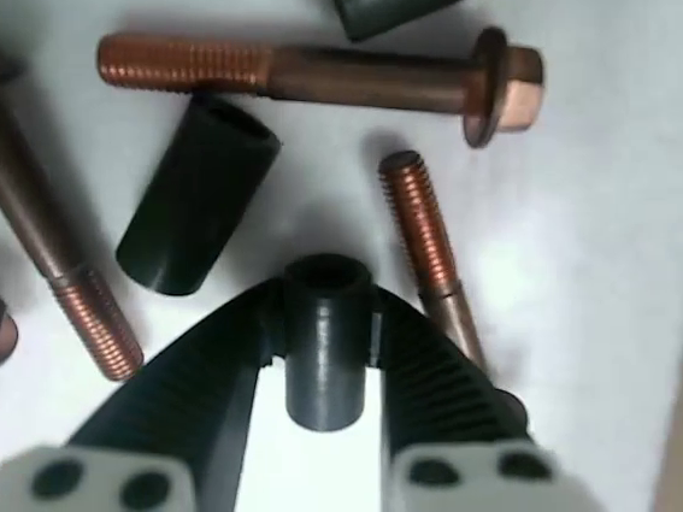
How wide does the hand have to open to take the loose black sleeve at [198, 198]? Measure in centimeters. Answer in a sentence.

The width across the loose black sleeve at [198, 198] works out to 1.8 cm.

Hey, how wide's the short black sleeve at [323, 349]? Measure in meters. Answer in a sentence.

The real width of the short black sleeve at [323, 349] is roughly 0.017 m.

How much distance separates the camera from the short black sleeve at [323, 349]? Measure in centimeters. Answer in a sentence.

The short black sleeve at [323, 349] is at a depth of 10.8 cm.

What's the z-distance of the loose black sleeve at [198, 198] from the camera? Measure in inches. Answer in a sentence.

Looking through the camera, the loose black sleeve at [198, 198] is about 4.0 in away.

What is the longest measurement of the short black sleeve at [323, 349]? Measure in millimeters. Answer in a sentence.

Lengthwise, the short black sleeve at [323, 349] comes in at around 37 mm.

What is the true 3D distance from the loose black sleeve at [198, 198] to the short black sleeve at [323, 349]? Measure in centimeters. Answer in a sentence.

The 3D distance between the loose black sleeve at [198, 198] and the short black sleeve at [323, 349] comes to 3.8 cm.

